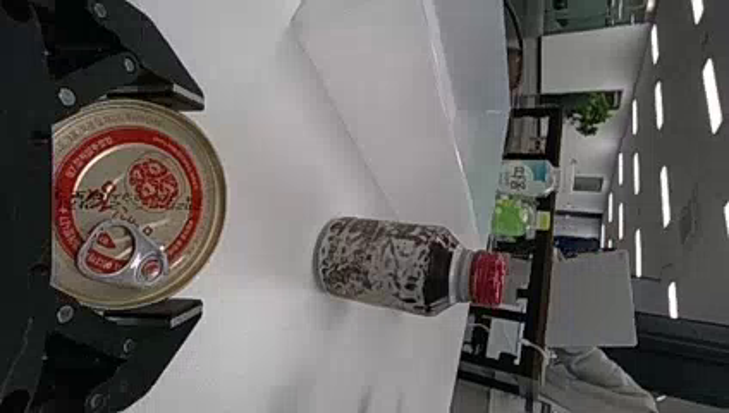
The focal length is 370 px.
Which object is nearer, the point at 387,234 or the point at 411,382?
the point at 387,234

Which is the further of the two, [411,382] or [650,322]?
[650,322]

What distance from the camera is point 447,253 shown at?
0.250 metres

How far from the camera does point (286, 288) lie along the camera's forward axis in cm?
25.6

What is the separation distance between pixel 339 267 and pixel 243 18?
0.560 ft

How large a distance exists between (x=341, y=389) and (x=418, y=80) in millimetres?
271

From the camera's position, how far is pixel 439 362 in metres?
0.628

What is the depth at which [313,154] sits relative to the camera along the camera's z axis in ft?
0.905

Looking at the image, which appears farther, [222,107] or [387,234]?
[387,234]

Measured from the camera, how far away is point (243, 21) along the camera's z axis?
208 millimetres

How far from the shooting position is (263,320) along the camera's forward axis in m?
0.239

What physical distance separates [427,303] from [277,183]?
0.127m

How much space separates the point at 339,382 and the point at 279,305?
126mm

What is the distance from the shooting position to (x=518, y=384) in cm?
117.3

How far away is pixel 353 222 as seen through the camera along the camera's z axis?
287mm

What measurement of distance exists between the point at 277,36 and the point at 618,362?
6.406 feet

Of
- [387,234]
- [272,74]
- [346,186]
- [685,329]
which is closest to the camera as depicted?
[272,74]

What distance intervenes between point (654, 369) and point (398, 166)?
1.841m

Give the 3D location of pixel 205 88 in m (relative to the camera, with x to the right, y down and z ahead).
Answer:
(-0.081, -0.059, 0.188)

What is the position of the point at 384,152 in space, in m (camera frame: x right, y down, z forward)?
(0.017, -0.046, 0.323)

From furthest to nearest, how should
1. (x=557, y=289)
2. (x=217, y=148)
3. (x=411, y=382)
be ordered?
(x=557, y=289)
(x=411, y=382)
(x=217, y=148)

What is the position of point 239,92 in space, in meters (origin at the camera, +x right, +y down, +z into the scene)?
(-0.071, -0.064, 0.209)

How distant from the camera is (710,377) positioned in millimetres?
1461
